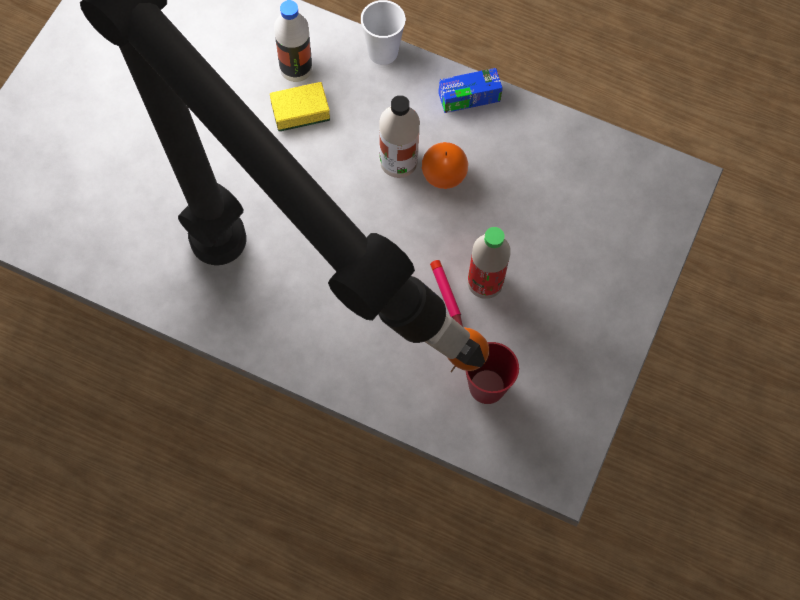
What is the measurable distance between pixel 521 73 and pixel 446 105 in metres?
1.054

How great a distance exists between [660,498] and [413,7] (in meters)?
1.409

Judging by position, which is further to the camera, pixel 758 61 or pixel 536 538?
pixel 758 61

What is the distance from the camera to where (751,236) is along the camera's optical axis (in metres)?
2.941

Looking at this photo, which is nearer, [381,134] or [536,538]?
[381,134]

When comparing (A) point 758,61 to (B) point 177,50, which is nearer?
(B) point 177,50

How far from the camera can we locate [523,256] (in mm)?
2030

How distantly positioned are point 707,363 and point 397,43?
116.5 cm

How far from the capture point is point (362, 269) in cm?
141.9

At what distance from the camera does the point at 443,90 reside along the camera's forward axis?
2097 millimetres

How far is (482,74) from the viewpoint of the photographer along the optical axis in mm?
2110

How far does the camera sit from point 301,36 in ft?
6.686

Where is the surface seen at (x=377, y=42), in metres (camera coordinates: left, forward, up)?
(0.039, 2.090, 0.443)

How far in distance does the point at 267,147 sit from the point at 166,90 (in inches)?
9.60

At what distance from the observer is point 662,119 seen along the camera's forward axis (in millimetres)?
3062

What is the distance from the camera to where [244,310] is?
6.516 feet

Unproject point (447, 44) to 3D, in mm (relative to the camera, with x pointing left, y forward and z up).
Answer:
(-123, 3138, 660)
